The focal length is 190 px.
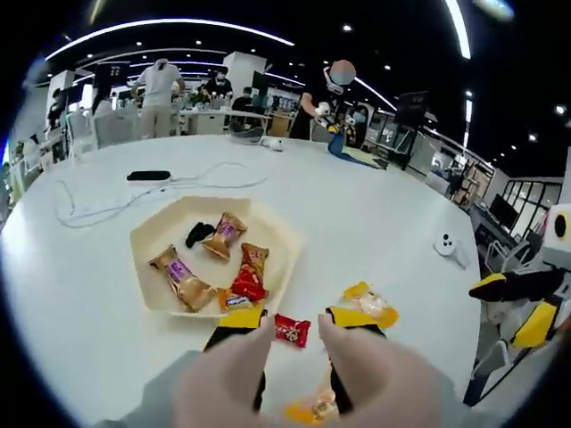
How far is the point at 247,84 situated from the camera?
4.253 meters

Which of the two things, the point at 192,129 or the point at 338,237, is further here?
the point at 192,129

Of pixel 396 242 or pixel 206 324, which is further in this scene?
pixel 396 242

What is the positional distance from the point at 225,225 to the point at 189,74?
6302 mm

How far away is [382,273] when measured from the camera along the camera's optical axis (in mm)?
267

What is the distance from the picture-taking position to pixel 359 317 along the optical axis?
0.080m

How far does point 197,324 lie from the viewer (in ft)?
0.472

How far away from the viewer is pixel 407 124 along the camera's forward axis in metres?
1.368

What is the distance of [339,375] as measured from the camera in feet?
0.207

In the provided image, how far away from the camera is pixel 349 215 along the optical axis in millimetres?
407

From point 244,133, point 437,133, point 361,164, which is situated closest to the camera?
point 244,133

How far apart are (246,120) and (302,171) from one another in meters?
3.656

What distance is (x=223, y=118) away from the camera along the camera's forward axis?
2.284 m

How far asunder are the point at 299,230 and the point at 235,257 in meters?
0.124

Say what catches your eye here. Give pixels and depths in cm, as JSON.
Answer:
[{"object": "yellow candy", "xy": [371, 301], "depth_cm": 19.5}, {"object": "white controller", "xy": [449, 249], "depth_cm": 34.8}, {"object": "small red candy", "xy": [291, 330], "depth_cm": 15.6}, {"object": "cream hexagonal tray", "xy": [161, 236], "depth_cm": 20.7}]

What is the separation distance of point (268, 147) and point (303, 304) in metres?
0.703

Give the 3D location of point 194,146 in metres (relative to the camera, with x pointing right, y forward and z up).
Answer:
(-0.364, 0.594, 0.272)

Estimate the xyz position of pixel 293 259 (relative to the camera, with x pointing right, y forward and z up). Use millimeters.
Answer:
(2, 210, -44)
